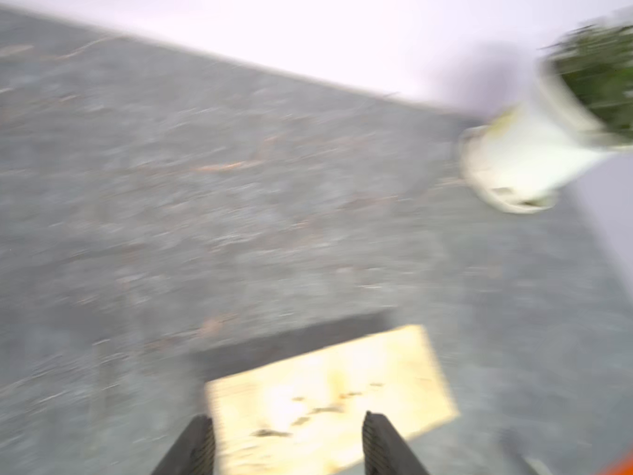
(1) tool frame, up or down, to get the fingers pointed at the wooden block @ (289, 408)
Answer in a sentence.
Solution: In gripper coordinates, the vertical direction toward the wooden block @ (289, 408) is down.
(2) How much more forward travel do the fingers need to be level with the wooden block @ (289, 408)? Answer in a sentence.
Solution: The gripper's remaining advance to be level with the wooden block @ (289, 408) is 100 millimetres.
